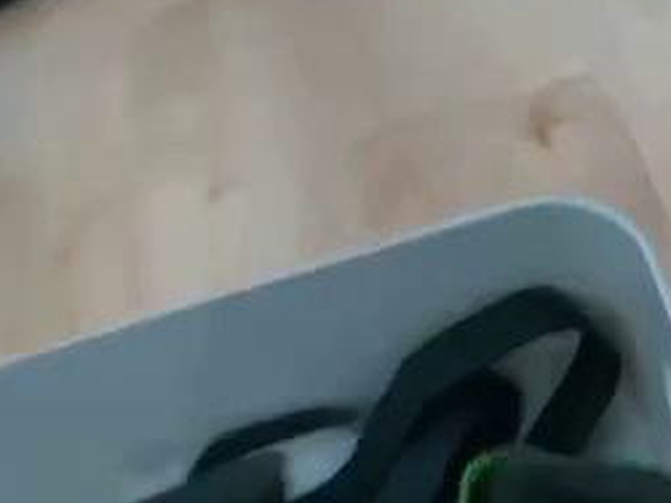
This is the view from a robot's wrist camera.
Question: What's the depth of the spot at pixel (x=466, y=480) in this frame? [centimetres]
Answer: It's about 23.0 centimeters away.

Question: Estimate the camera's range to the spot at pixel (x=592, y=12). [centimetres]
Answer: Roughly 32.6 centimeters from the viewpoint.

Question: For this image, determine the depth of the spot at pixel (x=538, y=97). [centimetres]
Answer: Its depth is about 31.5 centimeters.

Question: Where along the depth axis is the spot at pixel (x=616, y=418), counting from the camera? [centimetres]
Answer: Its depth is about 22.7 centimeters.

Question: Could you check which is nearer to the camera, the spot at pixel (x=38, y=204) or the spot at pixel (x=642, y=367)?
Answer: The spot at pixel (x=642, y=367) is the nearer one.

